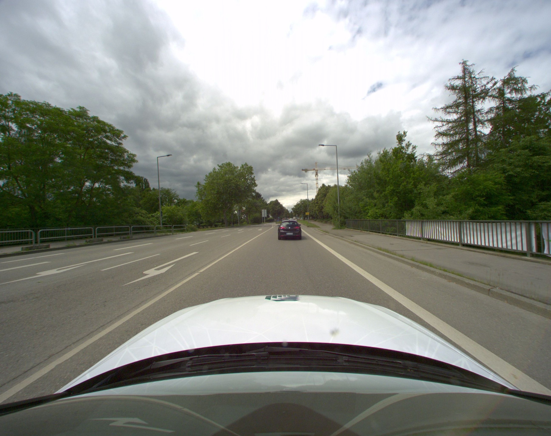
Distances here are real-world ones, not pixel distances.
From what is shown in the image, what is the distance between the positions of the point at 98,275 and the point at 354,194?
20.2 metres

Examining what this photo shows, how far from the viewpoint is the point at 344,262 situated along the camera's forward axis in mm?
6958

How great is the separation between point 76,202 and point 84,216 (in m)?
1.32

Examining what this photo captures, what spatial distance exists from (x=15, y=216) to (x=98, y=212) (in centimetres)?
551

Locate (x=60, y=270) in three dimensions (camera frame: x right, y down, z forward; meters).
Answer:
(-7.15, 1.72, 6.74)

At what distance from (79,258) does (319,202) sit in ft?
190

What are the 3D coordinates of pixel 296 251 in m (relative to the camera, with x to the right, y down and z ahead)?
(0.82, 1.59, 9.65)

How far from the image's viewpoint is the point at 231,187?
141 feet

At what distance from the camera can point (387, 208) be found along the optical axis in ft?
54.7

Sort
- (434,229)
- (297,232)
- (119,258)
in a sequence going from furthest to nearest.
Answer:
(297,232), (434,229), (119,258)

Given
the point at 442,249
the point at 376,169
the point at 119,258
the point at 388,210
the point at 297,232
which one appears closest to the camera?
the point at 442,249

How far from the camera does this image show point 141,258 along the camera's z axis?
28.3 ft

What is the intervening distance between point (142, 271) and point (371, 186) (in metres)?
20.4

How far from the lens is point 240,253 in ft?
31.0

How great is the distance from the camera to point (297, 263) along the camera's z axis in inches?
275

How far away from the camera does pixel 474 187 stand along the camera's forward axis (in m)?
13.4

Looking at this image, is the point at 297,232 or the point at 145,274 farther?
the point at 297,232

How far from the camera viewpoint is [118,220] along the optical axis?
2308 cm

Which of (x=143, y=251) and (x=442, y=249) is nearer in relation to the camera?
(x=442, y=249)

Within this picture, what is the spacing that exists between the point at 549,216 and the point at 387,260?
13300mm

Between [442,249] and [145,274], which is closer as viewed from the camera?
[145,274]

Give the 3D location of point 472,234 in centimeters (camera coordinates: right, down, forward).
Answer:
(702, 64, 749)

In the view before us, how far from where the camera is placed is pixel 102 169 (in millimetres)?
20925
